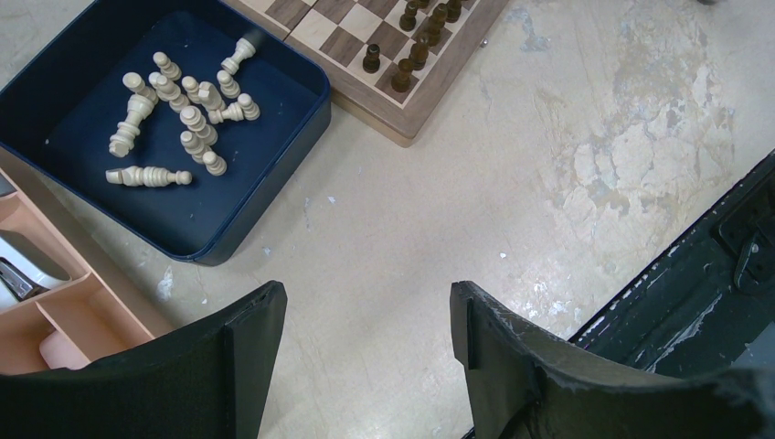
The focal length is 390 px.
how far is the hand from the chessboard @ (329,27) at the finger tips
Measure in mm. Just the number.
292
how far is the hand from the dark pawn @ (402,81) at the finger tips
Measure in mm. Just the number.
247
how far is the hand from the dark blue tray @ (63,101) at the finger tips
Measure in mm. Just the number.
338
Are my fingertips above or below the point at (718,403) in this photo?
above
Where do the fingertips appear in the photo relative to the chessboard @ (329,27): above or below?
below
